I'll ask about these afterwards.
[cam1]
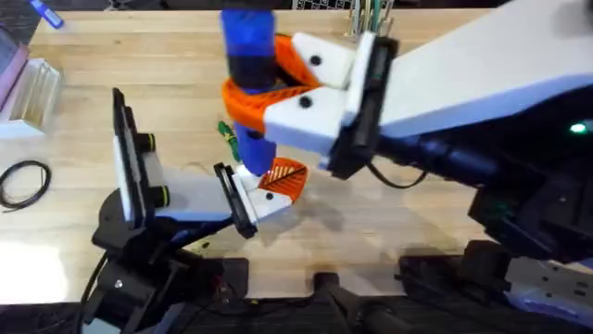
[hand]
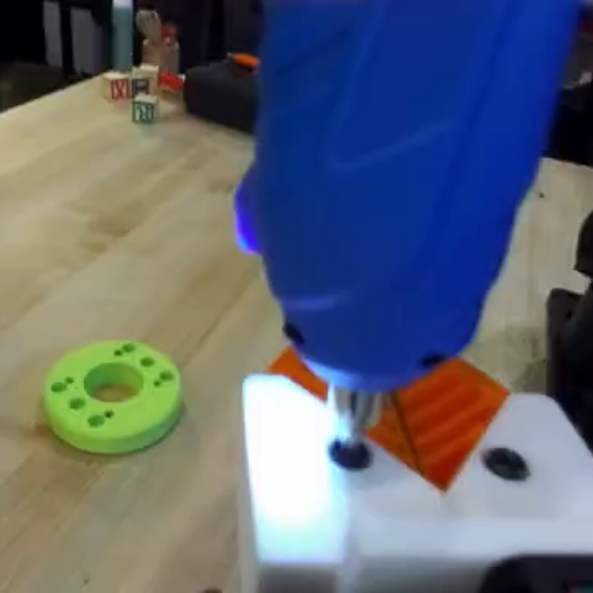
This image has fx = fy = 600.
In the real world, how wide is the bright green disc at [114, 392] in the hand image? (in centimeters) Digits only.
8.4

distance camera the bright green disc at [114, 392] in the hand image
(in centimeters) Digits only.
40.0

